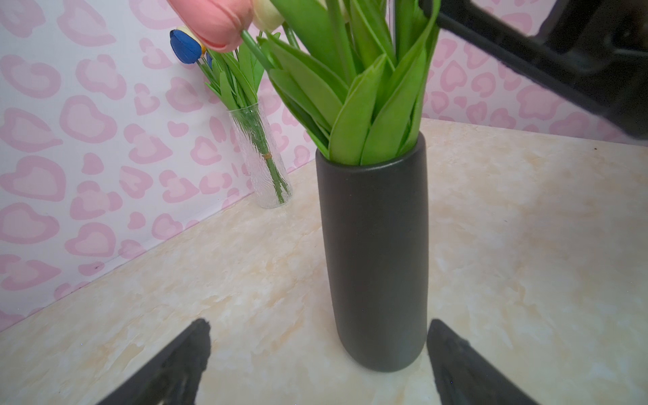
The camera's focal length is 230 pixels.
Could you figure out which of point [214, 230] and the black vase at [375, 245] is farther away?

point [214, 230]

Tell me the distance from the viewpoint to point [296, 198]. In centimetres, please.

51.1

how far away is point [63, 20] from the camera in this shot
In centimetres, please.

34.2

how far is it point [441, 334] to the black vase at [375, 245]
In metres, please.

0.063

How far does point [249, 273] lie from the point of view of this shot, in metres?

0.369

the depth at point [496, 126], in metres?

0.618

